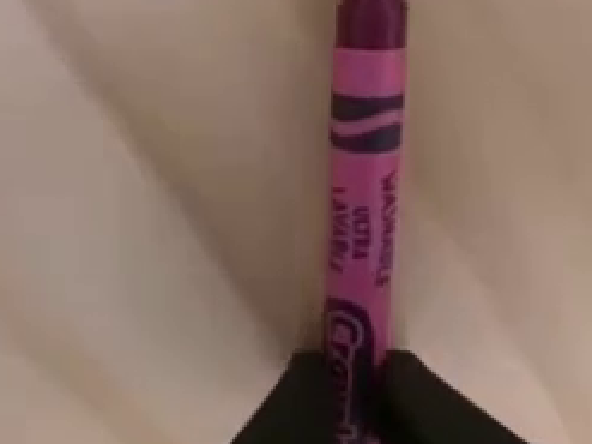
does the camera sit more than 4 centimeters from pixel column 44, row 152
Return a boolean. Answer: true
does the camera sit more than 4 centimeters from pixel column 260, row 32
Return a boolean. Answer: true
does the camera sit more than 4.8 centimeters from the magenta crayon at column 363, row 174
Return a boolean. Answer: true
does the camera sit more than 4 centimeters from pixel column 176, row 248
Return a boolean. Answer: true
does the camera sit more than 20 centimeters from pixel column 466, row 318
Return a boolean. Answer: false
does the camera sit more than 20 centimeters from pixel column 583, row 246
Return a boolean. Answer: false
